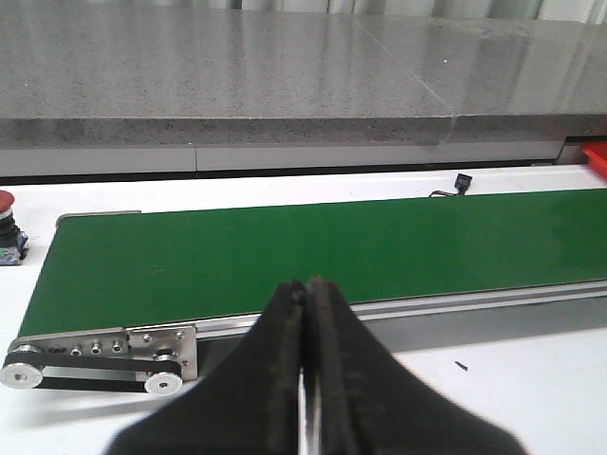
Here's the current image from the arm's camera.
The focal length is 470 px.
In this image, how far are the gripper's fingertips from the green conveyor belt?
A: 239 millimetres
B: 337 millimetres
B
